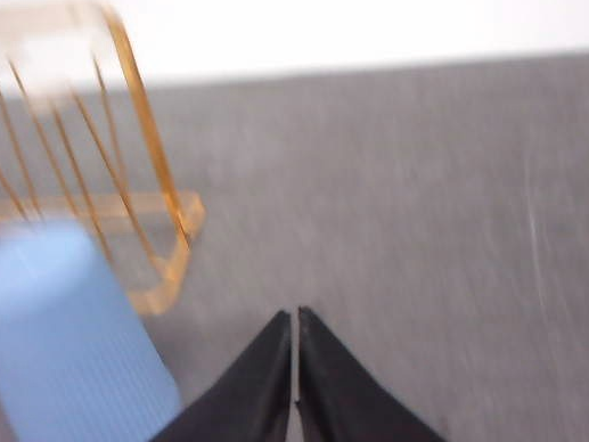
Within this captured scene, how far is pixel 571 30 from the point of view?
2.125 ft

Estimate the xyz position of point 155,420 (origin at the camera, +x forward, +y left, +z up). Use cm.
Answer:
(26.9, 7.1, -10.2)

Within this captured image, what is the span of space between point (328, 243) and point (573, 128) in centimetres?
27.9

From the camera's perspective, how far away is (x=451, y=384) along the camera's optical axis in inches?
10.68

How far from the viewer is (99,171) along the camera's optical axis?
1.695ft

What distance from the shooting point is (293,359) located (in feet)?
0.378

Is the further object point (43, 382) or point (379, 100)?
point (379, 100)

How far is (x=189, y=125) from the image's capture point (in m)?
0.589

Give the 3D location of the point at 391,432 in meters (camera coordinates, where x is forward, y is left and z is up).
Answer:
(0.074, -0.014, -0.030)

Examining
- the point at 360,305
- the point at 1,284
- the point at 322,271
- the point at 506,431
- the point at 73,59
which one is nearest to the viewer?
the point at 1,284

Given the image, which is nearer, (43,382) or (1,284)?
(1,284)

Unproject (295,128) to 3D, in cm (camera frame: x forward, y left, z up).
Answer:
(55.2, -0.1, 10.0)

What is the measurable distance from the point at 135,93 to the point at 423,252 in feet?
0.725

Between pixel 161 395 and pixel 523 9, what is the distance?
62.6 cm

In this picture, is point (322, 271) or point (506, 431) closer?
point (506, 431)

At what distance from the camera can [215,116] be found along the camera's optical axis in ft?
1.976

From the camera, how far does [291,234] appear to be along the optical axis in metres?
0.394

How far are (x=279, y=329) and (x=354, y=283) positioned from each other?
0.774 ft

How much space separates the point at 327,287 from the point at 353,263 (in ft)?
0.096

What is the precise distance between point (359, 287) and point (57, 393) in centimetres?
18.5

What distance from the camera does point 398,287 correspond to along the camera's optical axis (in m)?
0.334

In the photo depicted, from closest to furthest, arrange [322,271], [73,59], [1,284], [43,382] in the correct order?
1. [1,284]
2. [43,382]
3. [322,271]
4. [73,59]

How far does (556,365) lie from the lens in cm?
27.3
